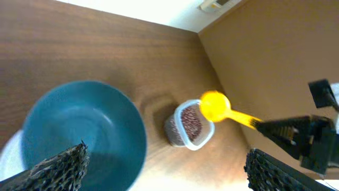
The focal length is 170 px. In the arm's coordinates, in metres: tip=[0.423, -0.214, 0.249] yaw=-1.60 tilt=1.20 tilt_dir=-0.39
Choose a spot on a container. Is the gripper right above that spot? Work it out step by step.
Container: pixel (208, 136)
Spot straight below the gripper: (50, 190)
Gap right in the image ≈ 0.338 m
Gap up in the image ≈ 0.158 m
Image right, in the arm's axes = (cos(yaw), sin(yaw)) = (cos(-1.60), sin(-1.60)) = (-0.029, -1.000)
Image up, in the arm's axes = (-sin(yaw), cos(yaw)) = (1.000, -0.029)
Move = gap right × image right + gap up × image up = 0.338 × (-0.029, -1.000) + 0.158 × (1.000, -0.029) = (0.148, -0.343) m
New position = tip + move = (0.423, -0.214) + (0.148, -0.343) = (0.571, -0.557) m
Length of the move = √(0.148² + (-0.343)²) = 0.374 m
Lined up (within 0.02 m)? 0.374 ≥ 0.02, so no
